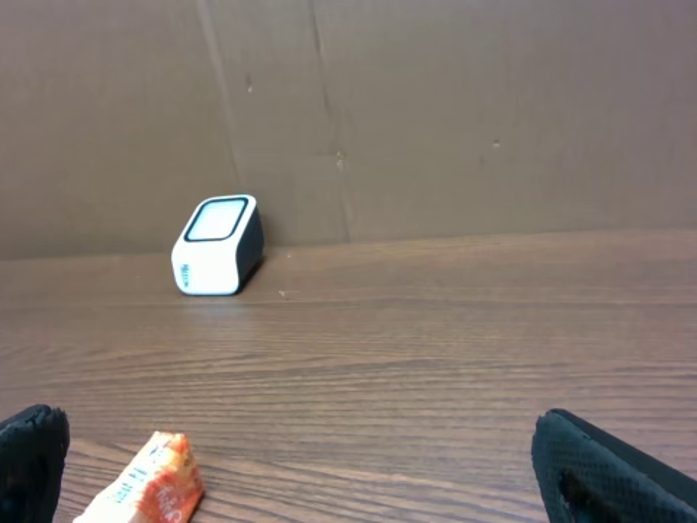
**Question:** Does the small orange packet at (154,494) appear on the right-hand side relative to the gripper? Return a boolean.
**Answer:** False

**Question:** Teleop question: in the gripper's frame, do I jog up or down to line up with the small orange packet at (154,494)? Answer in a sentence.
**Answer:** In the gripper frame, the vertical direction toward the small orange packet at (154,494) is down.

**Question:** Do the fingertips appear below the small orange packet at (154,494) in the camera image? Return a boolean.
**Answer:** False.

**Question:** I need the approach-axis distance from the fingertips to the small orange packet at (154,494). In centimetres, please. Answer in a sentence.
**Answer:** The remaining forward travel before the fingers are even with the small orange packet at (154,494) is 11.5 centimetres.

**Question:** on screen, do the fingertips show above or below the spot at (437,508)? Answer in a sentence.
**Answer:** In the shot, the fingertips are above the spot at (437,508).

